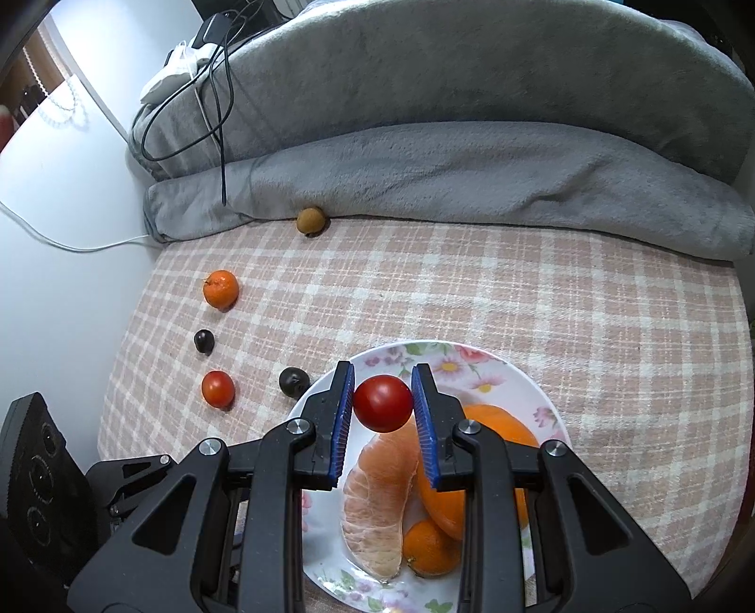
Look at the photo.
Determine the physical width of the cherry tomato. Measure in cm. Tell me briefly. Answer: The cherry tomato: about 2.5 cm.
